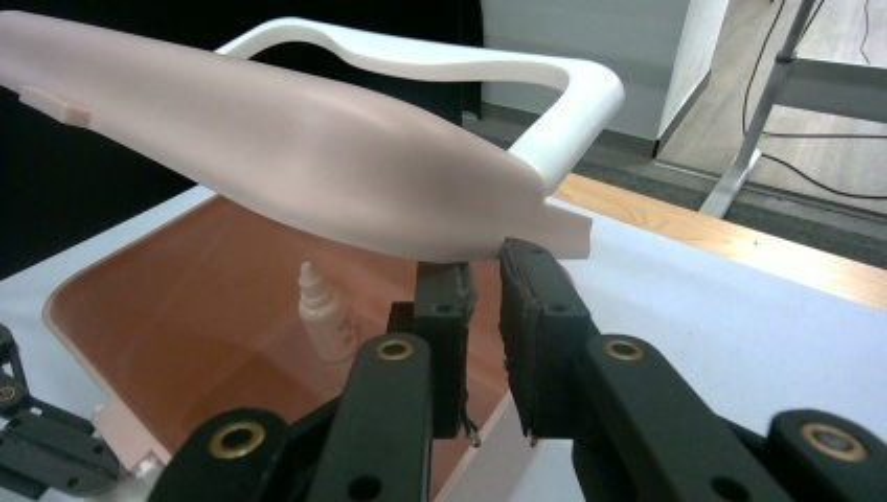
Q1. is the white bottle thinner than 10mm across
(yes/no)
A1. No.

